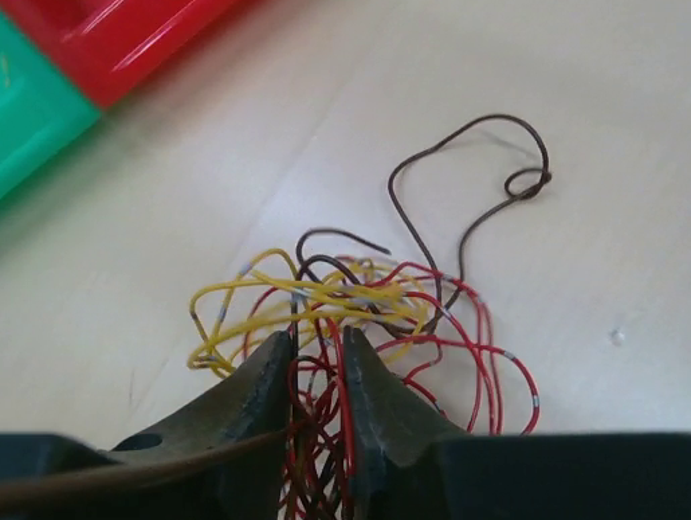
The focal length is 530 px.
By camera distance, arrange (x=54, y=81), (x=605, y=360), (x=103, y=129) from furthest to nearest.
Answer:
(x=103, y=129) > (x=54, y=81) > (x=605, y=360)

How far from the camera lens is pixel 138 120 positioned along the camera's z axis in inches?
9.62

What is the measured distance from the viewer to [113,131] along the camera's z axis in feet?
0.809

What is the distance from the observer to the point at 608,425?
0.178m

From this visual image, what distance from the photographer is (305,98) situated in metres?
0.226

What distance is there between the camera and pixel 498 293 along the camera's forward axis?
194mm

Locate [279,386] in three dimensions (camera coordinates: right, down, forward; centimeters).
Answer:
(-1.3, 2.5, 10.3)

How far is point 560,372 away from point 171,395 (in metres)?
0.151

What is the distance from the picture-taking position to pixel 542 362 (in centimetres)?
18.6

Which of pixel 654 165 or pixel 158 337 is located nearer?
pixel 654 165

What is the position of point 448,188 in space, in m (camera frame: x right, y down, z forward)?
(0.040, -0.027, 0.205)

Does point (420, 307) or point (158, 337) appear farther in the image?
point (158, 337)

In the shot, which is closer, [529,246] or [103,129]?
[529,246]

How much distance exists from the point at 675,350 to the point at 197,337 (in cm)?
17.6

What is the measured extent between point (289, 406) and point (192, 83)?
6.96 inches

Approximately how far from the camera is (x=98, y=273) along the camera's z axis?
23.5 centimetres

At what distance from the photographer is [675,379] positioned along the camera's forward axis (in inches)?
6.92

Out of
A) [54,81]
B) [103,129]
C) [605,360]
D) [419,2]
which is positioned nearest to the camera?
[605,360]

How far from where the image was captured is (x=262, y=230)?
220 millimetres

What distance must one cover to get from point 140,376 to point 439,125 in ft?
0.528

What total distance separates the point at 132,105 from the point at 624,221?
0.705 ft

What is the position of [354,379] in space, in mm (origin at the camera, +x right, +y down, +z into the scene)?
(2, 23, 103)

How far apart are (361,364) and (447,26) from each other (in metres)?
0.162
